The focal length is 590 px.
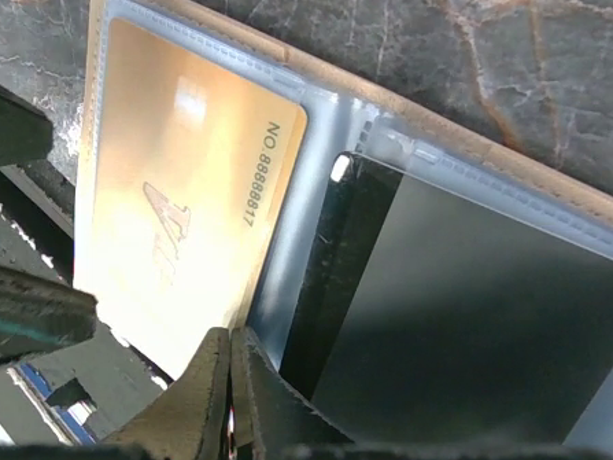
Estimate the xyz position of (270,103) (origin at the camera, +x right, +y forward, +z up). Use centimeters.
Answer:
(-0.8, 12.5, 2.6)

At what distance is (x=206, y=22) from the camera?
0.436 ft

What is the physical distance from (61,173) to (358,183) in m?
0.109

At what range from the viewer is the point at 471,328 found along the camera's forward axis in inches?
4.46

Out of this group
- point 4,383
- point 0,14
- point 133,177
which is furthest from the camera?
point 4,383

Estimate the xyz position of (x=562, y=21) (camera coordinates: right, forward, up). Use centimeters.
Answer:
(3.8, 9.5, 3.1)

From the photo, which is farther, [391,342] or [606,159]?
[391,342]

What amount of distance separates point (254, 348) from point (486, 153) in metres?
0.058

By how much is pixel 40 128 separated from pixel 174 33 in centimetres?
4.5

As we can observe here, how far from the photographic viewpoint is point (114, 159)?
0.156m

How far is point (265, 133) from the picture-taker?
5.04 inches

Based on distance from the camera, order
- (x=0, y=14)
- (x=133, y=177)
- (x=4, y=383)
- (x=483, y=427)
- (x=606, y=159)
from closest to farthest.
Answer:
1. (x=606, y=159)
2. (x=483, y=427)
3. (x=133, y=177)
4. (x=0, y=14)
5. (x=4, y=383)

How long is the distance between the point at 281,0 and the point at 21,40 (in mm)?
99

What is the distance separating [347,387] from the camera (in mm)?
132

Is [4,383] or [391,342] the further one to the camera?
[4,383]

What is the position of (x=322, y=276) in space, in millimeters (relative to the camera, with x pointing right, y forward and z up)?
(3, 129, -10)

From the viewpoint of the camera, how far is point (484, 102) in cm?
10.5

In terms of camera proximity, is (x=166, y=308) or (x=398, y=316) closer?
(x=398, y=316)

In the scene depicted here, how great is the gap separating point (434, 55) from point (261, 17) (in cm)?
3.9

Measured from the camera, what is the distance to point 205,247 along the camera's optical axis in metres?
0.147

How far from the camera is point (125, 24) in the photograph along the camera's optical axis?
5.73 inches

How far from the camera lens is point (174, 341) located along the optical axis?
16.4 cm

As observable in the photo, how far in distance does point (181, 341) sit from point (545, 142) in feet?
0.347
